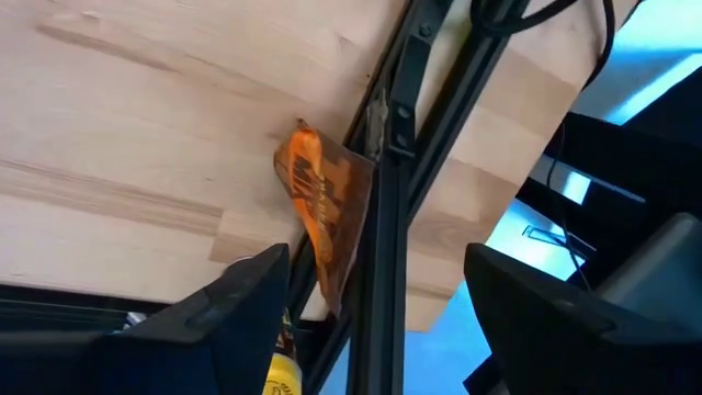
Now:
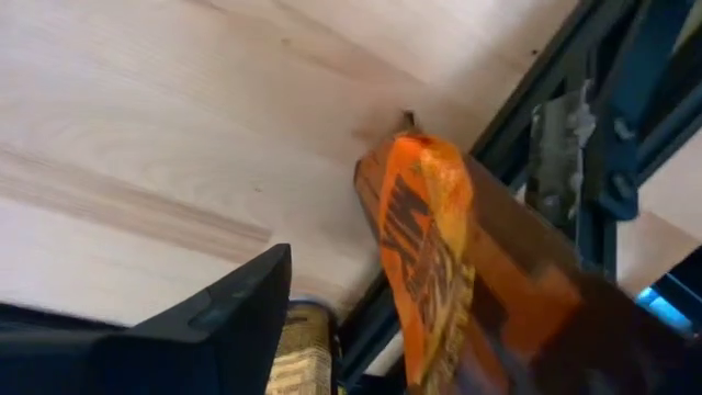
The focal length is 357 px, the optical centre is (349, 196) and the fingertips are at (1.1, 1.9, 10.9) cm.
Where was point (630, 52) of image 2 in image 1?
[401, 71]
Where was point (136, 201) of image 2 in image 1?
[129, 196]
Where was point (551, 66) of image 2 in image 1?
[375, 83]
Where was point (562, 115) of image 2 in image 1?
[378, 108]
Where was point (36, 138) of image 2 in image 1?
[61, 159]
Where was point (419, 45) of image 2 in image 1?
[298, 79]
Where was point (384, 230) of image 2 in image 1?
[294, 188]
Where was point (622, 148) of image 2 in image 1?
[403, 122]
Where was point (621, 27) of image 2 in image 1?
[398, 60]
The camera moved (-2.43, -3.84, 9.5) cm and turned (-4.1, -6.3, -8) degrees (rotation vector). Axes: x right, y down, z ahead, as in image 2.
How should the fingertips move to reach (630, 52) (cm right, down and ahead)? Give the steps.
Match in image 1: (401, 71)
Lens distortion: small
Corrected for the turn = (401, 71) rotated by (4.1, 6.3, 8) degrees = (464, 50)
Parallax in x = 464 - 630 = -166 px
Pixels from centre = 464 - 349 = 115 px
Depth = (focal length * move right - pixels from centre * move ahead) / parallax = (357 * (-2.43) - 115 * 9.5) / (-166) = (-867.51 - 1092.5) / (-166) = -1960.01 / (-166) = 11.8 cm
Right of the camera = (x - centre x) * depth / focal length = (630 - 349) * 11.8 / 357 = 9.3 cm
Down from the camera = (y - centre y) * depth / focal length = (52 - 196) * 11.8 / 357 = -4.8 cm
Offset = (right, down, depth) - fingertips = (9.3, -4.8, 11.8) - (1.1, 1.9, 10.9) = (8.2, -6.7, 0.9) cm
If I closed now, would that point be between the fingertips? no
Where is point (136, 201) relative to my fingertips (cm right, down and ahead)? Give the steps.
Match in image 1: (129, 196)
Lens distortion: small
Corrected for the turn = (129, 196) rotated by (4.1, 6.3, 8) degrees = (183, 145)
Parallax in y = 145 - 201 = -56 px
Pixels from centre = 145 - 196 = -51 px
Depth = (focal length * move down - pixels from centre * move ahead) / parallax = (357 * (-3.84) - (-51) * 9.5) / (-56) = (-1370.88 - (-484.5)) / (-56) = -886.38 / (-56) = 15.8 cm
Right of the camera = (x - centre x) * depth / focal length = (136 - 349) * 15.8 / 357 = -9.4 cm
Down from the camera = (y - centre y) * depth / focal length = (201 - 196) * 15.8 / 357 = 0.2 cm
Offset = (right, down, depth) - fingertips = (-9.4, 0.2, 15.8) - (1.1, 1.9, 10.9) = (-10.5, -1.7, 4.9) cm
If I closed now, would that point be between the fingertips? no
